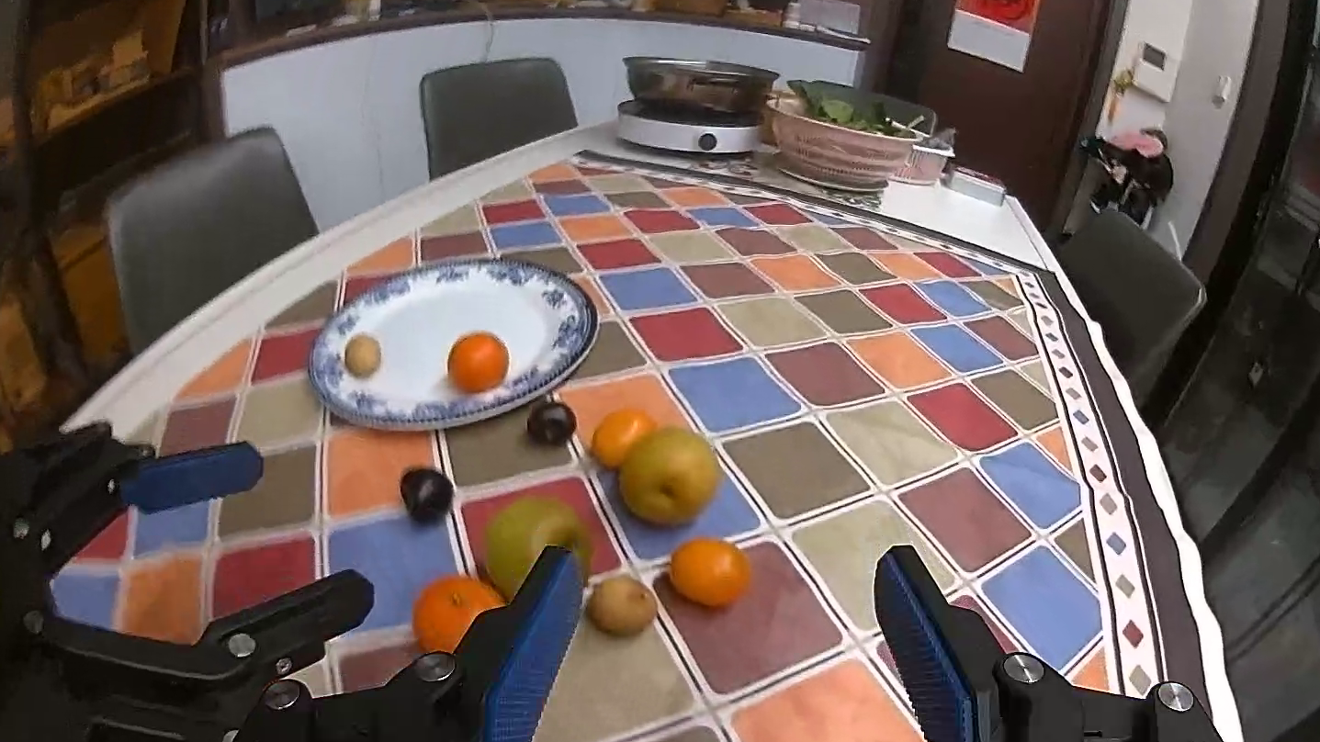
I'd like to know the width of the orange seen at 707,568.
a. 21 mm b. 35 mm c. 12 mm
-> b
Out of the small tan fruit seen at 620,606 and the plate seen at 538,312, which is closer in?
a. the plate b. the small tan fruit
-> b
What's the depth to the orange seen at 707,568?
a. 237 mm b. 457 mm
-> a
